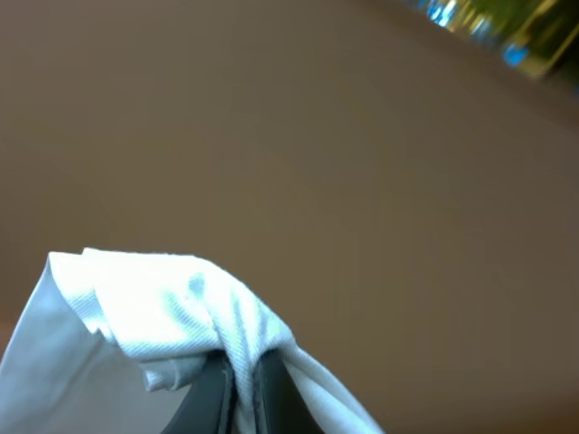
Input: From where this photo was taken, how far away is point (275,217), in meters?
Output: 0.595
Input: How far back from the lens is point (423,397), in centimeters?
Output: 81.0
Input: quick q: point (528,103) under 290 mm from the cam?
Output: no
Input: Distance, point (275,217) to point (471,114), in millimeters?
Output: 287
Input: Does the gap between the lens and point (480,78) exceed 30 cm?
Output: yes
